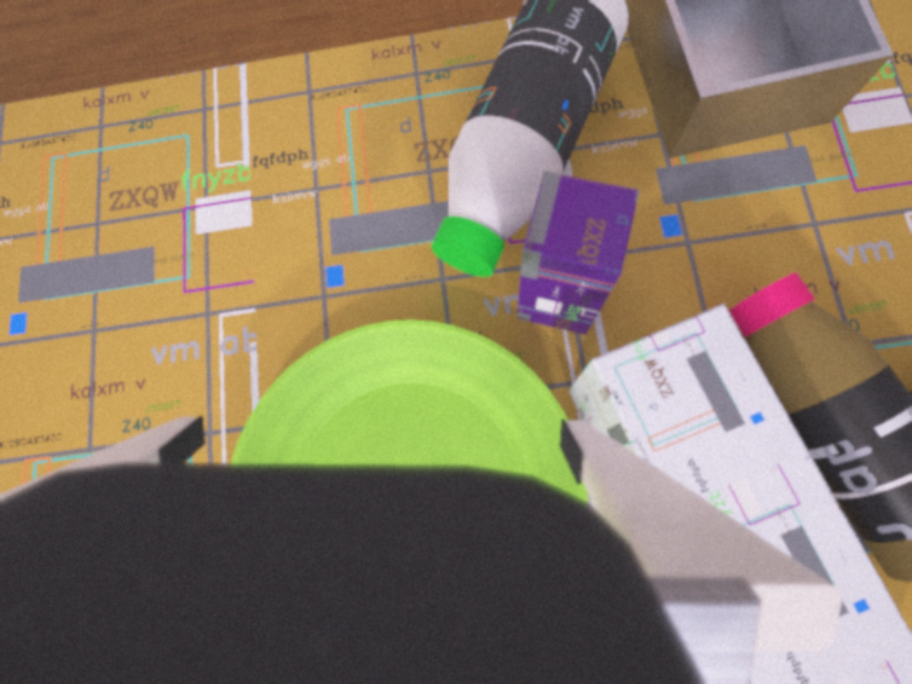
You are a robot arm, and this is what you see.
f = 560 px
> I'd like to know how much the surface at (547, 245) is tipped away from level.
roughly 1°
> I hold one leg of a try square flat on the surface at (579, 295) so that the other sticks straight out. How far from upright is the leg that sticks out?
roughly 90°
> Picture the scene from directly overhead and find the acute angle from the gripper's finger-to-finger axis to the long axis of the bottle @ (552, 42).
roughly 66°
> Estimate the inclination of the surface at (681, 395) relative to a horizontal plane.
roughly 0°
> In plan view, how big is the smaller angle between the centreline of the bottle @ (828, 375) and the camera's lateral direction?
roughly 63°
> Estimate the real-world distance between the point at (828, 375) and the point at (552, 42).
roughly 17.4 cm
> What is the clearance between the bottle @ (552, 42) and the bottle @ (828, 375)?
roughly 9.0 cm
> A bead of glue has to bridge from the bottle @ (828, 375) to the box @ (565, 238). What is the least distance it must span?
roughly 5.4 cm
